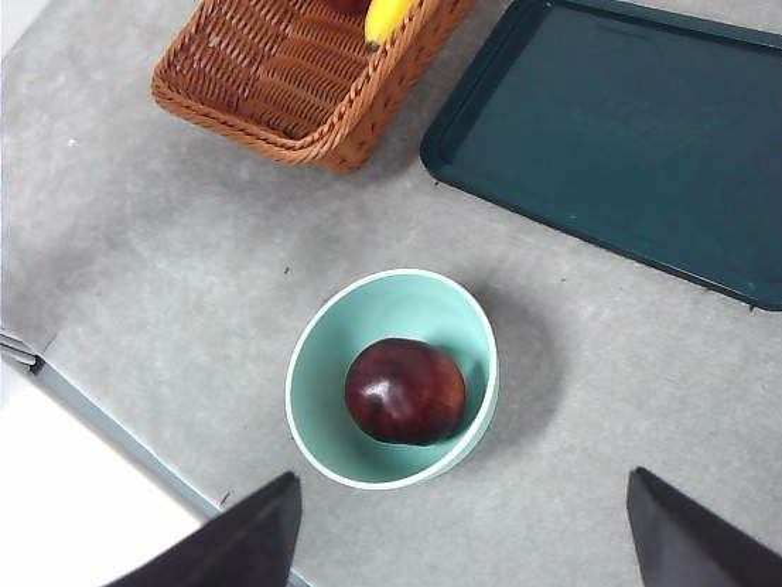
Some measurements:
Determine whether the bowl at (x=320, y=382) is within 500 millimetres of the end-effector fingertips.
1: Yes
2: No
1

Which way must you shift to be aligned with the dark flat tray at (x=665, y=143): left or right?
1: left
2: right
2

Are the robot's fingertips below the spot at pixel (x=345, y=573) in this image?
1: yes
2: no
2

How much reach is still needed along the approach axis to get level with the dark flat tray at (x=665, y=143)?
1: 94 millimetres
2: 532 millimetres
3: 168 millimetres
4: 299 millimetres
4

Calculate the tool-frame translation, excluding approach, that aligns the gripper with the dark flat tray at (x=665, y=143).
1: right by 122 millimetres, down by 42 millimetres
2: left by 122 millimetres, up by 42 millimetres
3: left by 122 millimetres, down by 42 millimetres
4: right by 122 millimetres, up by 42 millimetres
4

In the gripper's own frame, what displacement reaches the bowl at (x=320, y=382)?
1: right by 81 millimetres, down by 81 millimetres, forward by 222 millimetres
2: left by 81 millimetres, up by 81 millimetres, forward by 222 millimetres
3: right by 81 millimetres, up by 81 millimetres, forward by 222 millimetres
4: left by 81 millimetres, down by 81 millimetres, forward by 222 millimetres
4

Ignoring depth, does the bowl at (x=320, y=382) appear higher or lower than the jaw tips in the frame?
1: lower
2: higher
2

